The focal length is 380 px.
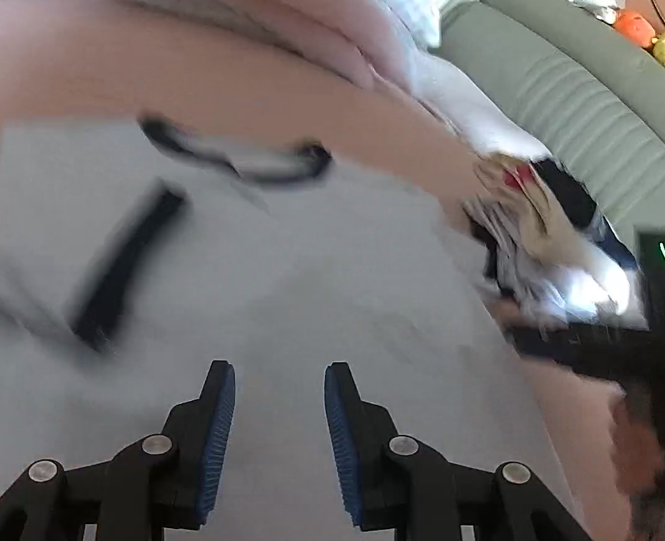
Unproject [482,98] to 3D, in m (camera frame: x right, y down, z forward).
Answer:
(0.453, -0.493, 0.985)

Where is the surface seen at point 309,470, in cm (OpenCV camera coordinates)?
(-0.9, 10.0, 17.4)

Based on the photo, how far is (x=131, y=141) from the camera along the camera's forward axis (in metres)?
0.247

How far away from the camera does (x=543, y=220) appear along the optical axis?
385mm

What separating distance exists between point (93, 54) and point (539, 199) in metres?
0.521

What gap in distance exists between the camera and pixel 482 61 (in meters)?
1.139

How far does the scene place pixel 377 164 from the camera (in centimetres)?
43.7

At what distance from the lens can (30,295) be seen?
5.63 inches

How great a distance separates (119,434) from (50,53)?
0.392m

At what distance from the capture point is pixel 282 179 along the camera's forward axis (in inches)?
12.21

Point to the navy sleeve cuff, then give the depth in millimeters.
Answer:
(125, 270), 181 millimeters

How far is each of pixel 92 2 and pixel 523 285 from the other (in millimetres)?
742

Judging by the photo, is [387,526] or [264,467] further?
[264,467]

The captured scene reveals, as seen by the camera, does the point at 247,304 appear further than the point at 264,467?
Yes

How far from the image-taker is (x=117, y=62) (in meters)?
0.319

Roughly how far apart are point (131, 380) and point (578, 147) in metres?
1.216

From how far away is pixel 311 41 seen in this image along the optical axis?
0.559 metres

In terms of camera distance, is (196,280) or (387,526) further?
(196,280)
